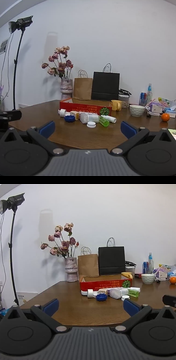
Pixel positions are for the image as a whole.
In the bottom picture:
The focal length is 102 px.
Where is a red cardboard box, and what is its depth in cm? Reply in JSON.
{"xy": [105, 284], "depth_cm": 61.6}
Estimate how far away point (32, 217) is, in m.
1.031
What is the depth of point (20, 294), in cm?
116.7
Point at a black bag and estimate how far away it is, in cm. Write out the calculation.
Pixel: (111, 260)
Endpoints: (98, 258), (125, 257)
Span in the image = sqrt((125 - 98)^2 + (258 - 257)^2) = 27 px
Actual span ≈ 26.2 cm
Distance = focal length * actual span / span in the image = 102 * 26.2 / 27 = 99.0 cm
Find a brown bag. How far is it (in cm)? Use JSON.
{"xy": [88, 264], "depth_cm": 101.3}
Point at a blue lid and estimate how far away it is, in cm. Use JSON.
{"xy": [101, 297], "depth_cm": 47.5}
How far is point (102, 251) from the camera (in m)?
0.951
